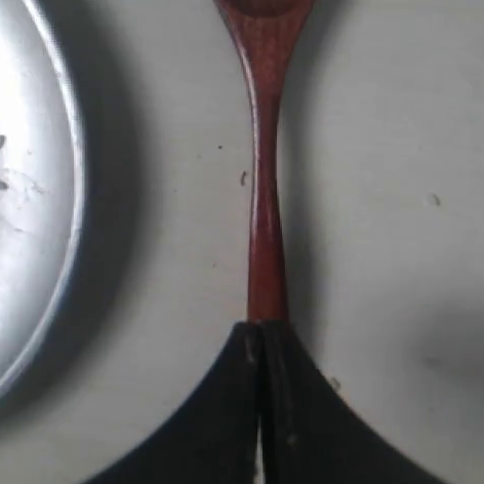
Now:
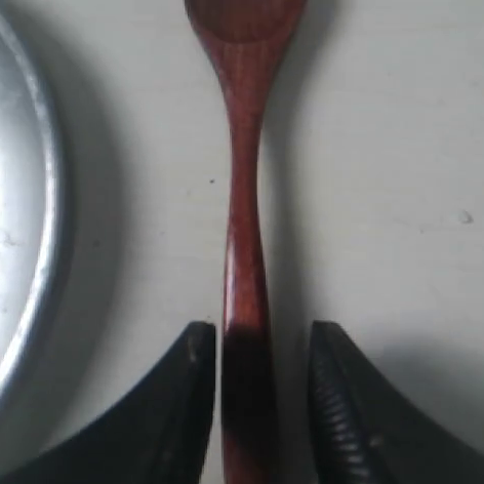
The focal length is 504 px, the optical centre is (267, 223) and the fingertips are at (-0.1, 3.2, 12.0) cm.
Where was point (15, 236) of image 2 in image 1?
[42, 185]
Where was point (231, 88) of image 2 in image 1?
[251, 68]
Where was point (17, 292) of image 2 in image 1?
[51, 237]
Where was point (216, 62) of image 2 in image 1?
[238, 38]
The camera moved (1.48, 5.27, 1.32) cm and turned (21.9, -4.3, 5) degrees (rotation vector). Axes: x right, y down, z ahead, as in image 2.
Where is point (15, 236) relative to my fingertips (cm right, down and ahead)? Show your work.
Match in image 1: (42, 185)
Lens distortion: small
Without the rotation = (42, 185) rotated by (-21.9, 4.3, -5) degrees = (82, 400)
Disparity in y = 400 - 236 = 164 px
Pixels from centre = 400 - 223 = 177 px
Depth = (focal length * move down - pixels from centre * move ahead) / disparity = (504 * 5.27 - 177 * 1.32) / 164 = (2656.08 - 233.64) / 164 = 2422.44 / 164 = 14.8 cm
Right of the camera = (x - centre x) * depth / focal length = (15 - 267) * 14.8 / 504 = -7.4 cm
Down from the camera = (y - centre y) * depth / focal length = (236 - 223) * 14.8 / 504 = 0.4 cm
From the fingertips = (right, down, depth) - fingertips = (-7.4, 0.4, 14.8) - (-0.1, 3.2, 12.0) = (-7.3, -2.8, 2.8) cm
Is that point where the fingertips would close? no
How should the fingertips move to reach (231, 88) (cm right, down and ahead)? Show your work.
Match in image 1: (251, 68)
Lens distortion: small
Without the rotation = (251, 68) rotated by (-21.9, 4.3, -5) degrees = (285, 265)
Disparity in y = 265 - 88 = 177 px
Pixels from centre = 265 - 223 = 42 px
Depth = (focal length * move down - pixels from centre * move ahead) / disparity = (504 * 5.27 - 42 * 1.32) / 177 = (2656.08 - 55.44) / 177 = 2600.64 / 177 = 14.7 cm
Right of the camera = (x - centre x) * depth / focal length = (231 - 267) * 14.7 / 504 = -1.0 cm
Down from the camera = (y - centre y) * depth / focal length = (88 - 223) * 14.7 / 504 = -3.9 cm
From the fingertips = (right, down, depth) - fingertips = (-1.0, -3.9, 14.7) - (-0.1, 3.2, 12.0) = (-0.9, -7.1, 2.7) cm
Is that point where the fingertips would close? no
